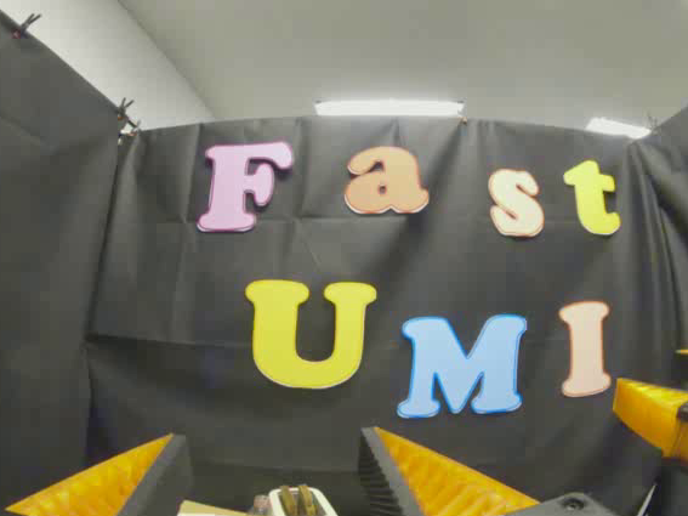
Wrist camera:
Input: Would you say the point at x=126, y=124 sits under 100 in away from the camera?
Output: yes
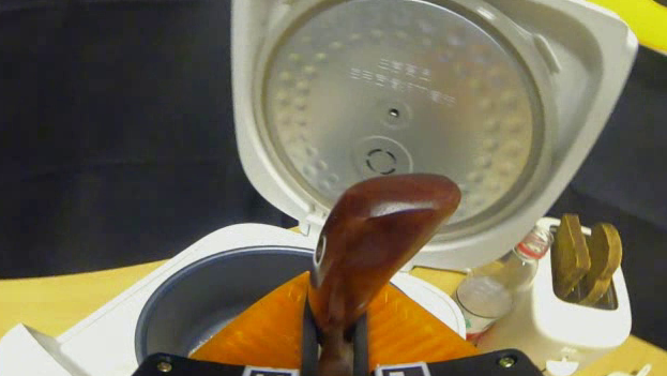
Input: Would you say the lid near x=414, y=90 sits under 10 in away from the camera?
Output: yes
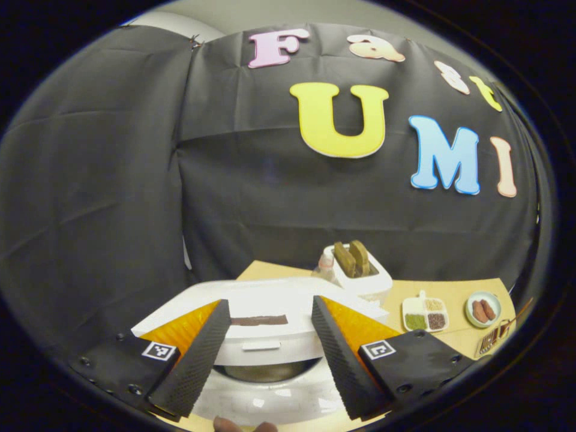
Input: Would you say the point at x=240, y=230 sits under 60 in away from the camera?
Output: yes
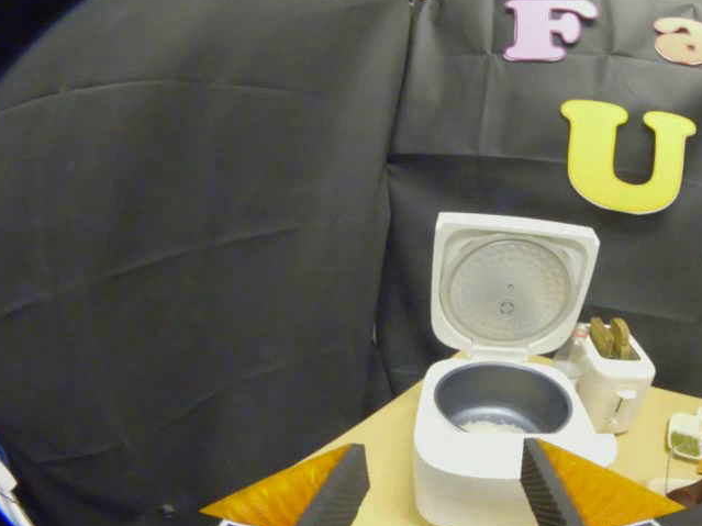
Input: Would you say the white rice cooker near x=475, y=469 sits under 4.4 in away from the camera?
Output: no
